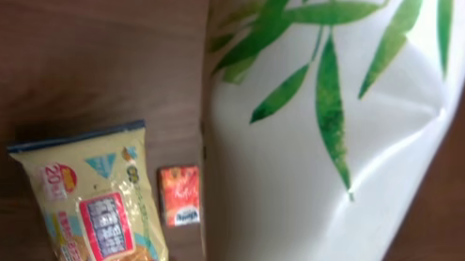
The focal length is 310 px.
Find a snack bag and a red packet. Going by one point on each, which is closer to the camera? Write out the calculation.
Snack bag: pixel (85, 169), depth: about 33.4 cm
Red packet: pixel (178, 177), depth: about 38.9 cm
Compare the depths: 33.4 < 38.9
Closer: snack bag
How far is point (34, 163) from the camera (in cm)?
31.6
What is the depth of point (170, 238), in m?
0.415
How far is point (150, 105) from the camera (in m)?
0.395
